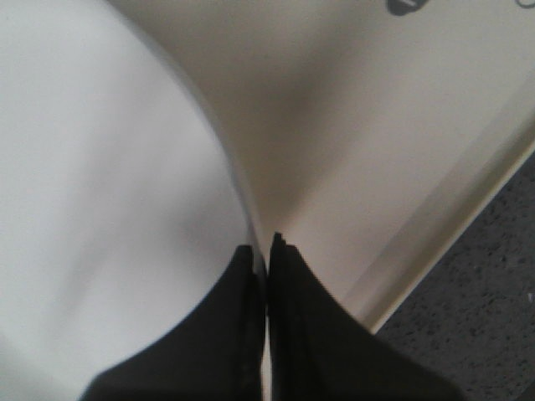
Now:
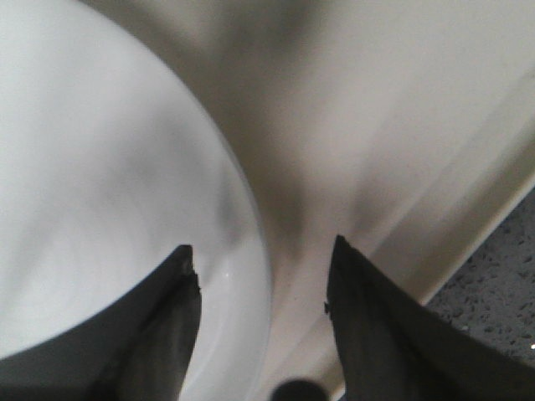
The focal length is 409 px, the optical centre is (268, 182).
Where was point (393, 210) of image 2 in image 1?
[443, 164]
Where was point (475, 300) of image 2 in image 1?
[510, 236]
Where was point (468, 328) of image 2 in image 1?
[505, 258]
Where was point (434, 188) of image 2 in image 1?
[475, 148]
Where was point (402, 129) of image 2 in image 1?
[449, 104]
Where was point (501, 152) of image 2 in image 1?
[525, 121]
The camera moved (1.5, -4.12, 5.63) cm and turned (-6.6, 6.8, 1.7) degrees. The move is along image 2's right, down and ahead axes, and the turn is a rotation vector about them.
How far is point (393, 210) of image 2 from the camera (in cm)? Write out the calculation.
In image 1: (443, 164)
Lens distortion: small
Without the rotation = (443, 164) rotated by (6.6, -6.8, -1.7) degrees = (389, 114)
Disparity in y = 114 - 210 = -96 px
Pixels from centre = 114 - 182 = -68 px
Depth = (focal length * move down - pixels from centre * move ahead) / disparity = (409 * (-4.12) - (-68) * 5.63) / (-96) = (-1685.08 - (-382.84)) / (-96) = -1302.24 / (-96) = 13.6 cm
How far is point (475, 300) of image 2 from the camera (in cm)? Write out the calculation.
In image 1: (510, 236)
Lens distortion: small
Without the rotation = (510, 236) rotated by (6.6, -6.8, -1.7) degrees = (448, 181)
Disparity in y = 181 - 300 = -119 px
Pixels from centre = 181 - 182 = -1 px
Depth = (focal length * move down - pixels from centre * move ahead) / disparity = (409 * (-4.12) - (-1) * 5.63) / (-119) = (-1685.08 - (-5.63)) / (-119) = -1679.45 / (-119) = 14.1 cm
